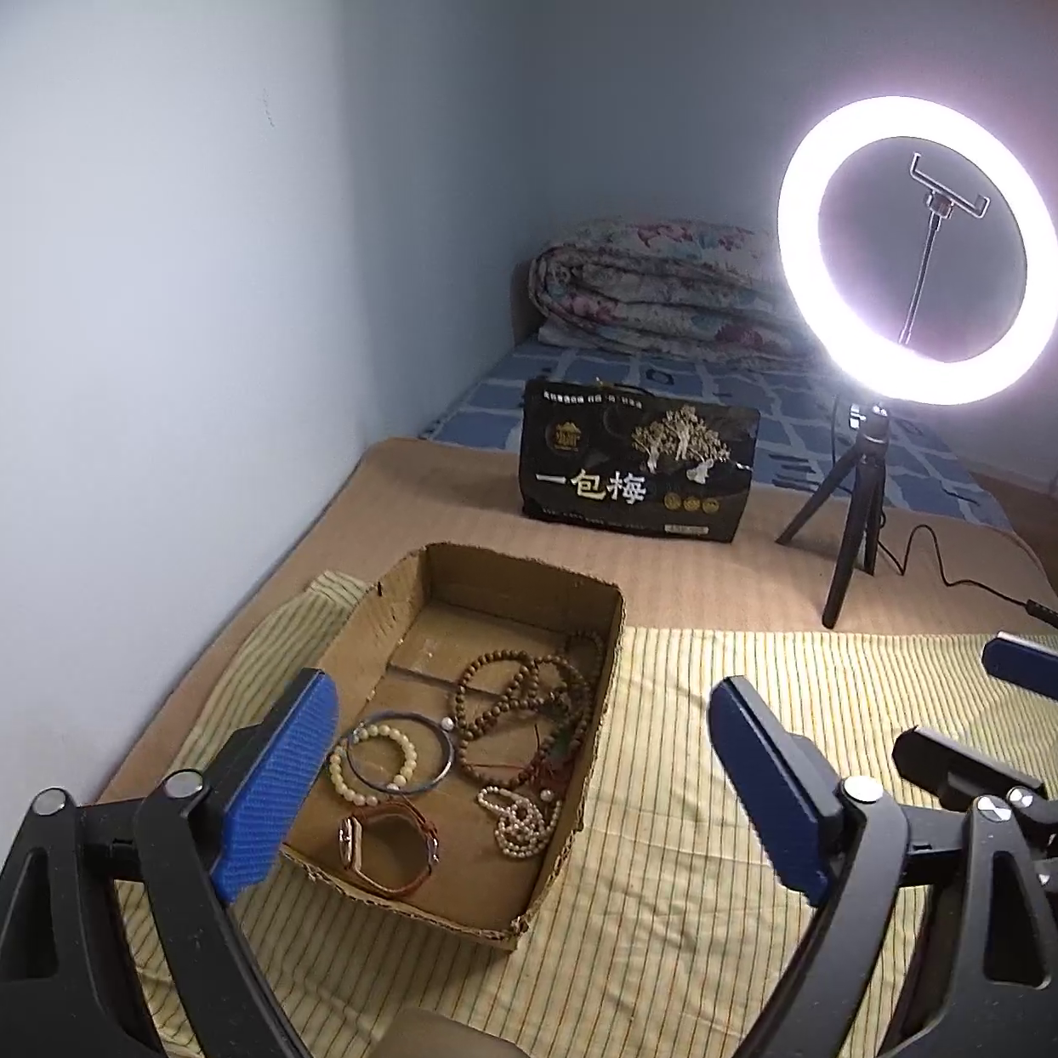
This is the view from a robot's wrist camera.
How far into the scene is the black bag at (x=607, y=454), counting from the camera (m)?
0.509 m.
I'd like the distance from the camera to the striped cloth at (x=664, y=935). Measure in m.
0.223 m.
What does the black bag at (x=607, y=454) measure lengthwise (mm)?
233 mm.
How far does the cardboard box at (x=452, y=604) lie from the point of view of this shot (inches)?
17.0 in.
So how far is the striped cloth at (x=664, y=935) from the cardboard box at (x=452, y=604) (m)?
0.301 m.
